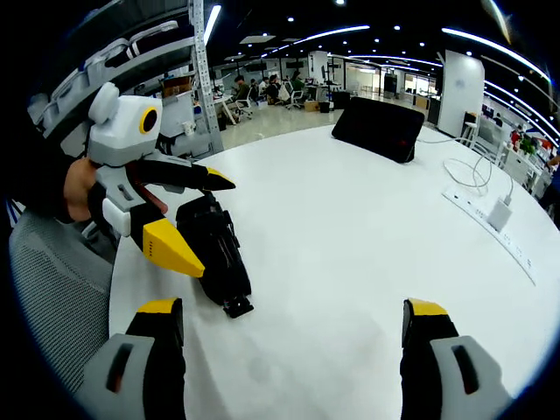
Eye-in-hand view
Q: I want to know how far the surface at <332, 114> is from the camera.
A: It's about 3.75 m away.
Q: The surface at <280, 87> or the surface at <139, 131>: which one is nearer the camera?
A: The surface at <139, 131>, by the look of it.
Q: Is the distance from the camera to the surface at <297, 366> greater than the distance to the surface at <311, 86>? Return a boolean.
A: False
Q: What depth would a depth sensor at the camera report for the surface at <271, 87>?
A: Somewhere near 4.44 m.
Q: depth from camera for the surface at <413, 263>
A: Roughly 0.17 m from the viewpoint.
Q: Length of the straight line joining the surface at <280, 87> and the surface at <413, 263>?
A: It's about 5.47 m.
